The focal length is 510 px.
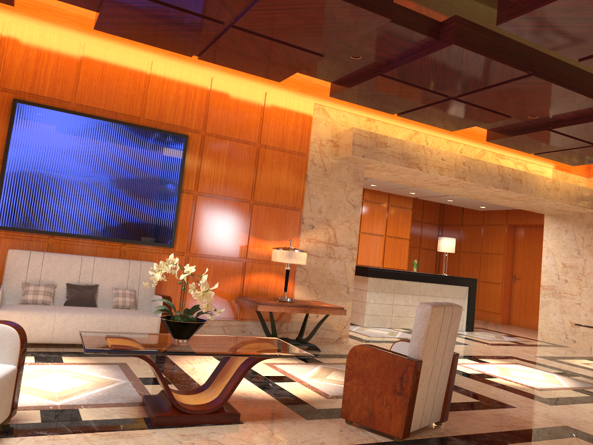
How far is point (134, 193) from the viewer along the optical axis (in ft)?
20.5

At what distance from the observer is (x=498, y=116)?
6701mm

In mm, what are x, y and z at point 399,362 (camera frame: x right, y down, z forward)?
(717, 1112, 3559)

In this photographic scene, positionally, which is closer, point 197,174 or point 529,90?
point 529,90

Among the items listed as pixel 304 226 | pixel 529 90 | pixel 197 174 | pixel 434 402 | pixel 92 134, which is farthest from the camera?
pixel 304 226

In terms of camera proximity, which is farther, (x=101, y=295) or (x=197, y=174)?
(x=197, y=174)

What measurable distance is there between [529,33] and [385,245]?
8.95 meters

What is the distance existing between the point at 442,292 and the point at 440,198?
2455mm

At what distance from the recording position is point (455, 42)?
187 inches

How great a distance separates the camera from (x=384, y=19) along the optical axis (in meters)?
4.41

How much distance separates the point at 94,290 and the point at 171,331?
2432mm

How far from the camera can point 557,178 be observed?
33.7ft

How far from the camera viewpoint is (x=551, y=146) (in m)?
7.89

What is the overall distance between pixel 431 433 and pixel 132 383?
2403 millimetres

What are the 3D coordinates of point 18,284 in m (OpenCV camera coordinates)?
(-2.92, 0.87, 5.40)

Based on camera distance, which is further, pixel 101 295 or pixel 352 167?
pixel 352 167

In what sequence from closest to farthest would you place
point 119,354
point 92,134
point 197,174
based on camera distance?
point 119,354, point 92,134, point 197,174

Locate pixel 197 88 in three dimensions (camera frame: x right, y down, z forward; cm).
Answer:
(-131, -149, 675)

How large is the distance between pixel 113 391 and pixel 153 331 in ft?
5.41

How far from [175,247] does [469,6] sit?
14.8ft

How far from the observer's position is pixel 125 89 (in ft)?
20.7

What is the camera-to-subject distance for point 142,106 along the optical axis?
253 inches

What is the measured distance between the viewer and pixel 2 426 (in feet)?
10.00
